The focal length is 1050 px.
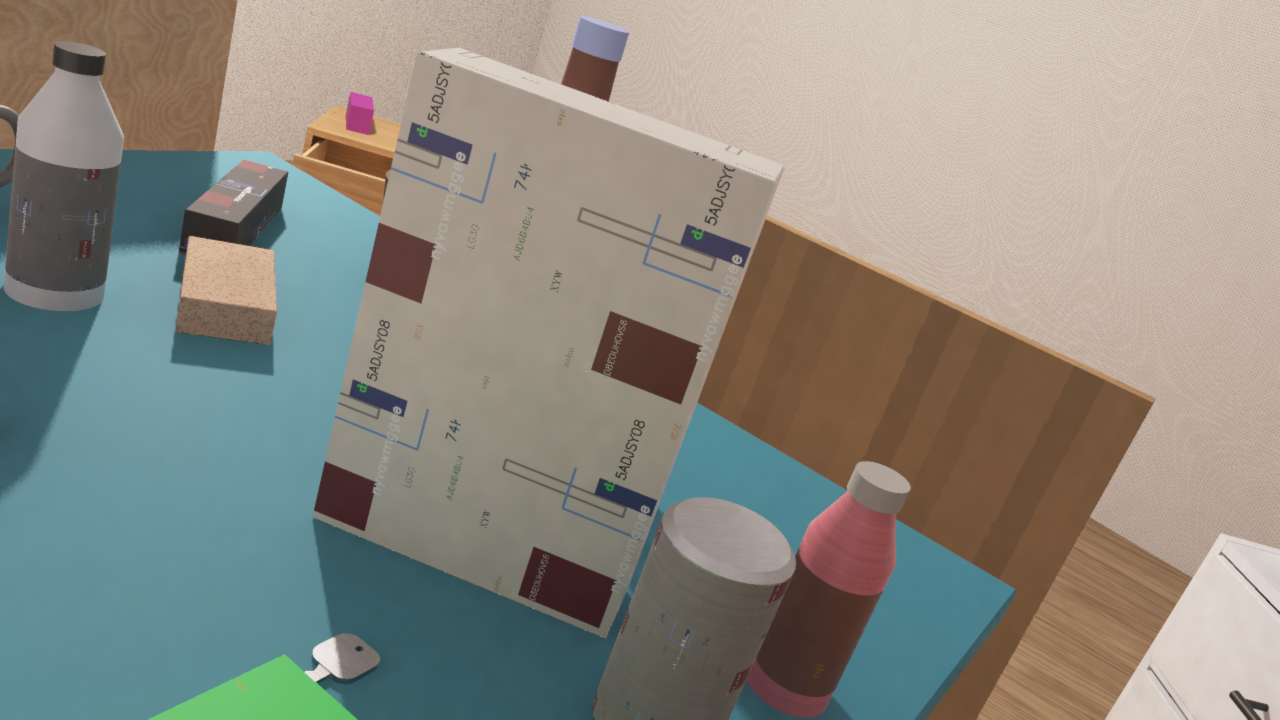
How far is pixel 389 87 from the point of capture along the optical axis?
4365mm

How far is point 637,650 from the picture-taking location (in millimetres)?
490

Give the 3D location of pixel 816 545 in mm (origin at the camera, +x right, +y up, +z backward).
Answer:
(93, -98, -550)

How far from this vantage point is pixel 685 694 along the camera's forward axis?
48.3 centimetres

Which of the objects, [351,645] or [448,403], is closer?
[351,645]

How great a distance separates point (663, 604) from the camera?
0.48 metres

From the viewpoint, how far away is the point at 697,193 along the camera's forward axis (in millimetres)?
494

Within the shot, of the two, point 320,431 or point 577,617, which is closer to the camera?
point 577,617

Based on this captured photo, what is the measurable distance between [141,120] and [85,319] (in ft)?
1.77

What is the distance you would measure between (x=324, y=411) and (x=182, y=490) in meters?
0.14

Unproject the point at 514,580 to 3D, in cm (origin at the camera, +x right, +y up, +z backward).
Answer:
(-7.0, -12.4, -58.6)

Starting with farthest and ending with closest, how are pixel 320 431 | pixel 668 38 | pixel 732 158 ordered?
1. pixel 668 38
2. pixel 320 431
3. pixel 732 158

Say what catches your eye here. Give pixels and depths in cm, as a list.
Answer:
- box (535, 332): 53.5 cm
- key (343, 660): 50.4 cm

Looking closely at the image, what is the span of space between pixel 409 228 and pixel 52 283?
33.9cm

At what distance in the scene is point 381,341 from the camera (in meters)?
0.56

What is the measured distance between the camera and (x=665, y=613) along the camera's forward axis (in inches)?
18.72

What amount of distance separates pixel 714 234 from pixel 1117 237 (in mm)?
3158

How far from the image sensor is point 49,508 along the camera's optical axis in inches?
21.32
